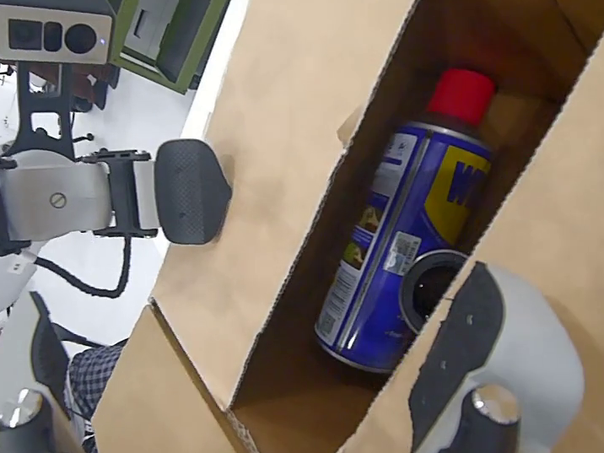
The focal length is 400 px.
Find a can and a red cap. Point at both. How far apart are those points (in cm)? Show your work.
Can: pixel (436, 164), depth ≈ 22.3 cm
Red cap: pixel (462, 96), depth ≈ 22.7 cm
Offset in the image plane ≈ 4.6 cm
Depth offset = 22.7 - 22.3 = 0.4 cm
Distance = sqrt(offset in the image plane^2 + depth offset^2) = sqrt(4.6^2 + 0.4^2) = 4.6 cm
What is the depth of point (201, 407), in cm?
23.3
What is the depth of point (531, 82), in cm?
21.5
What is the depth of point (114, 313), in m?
2.24
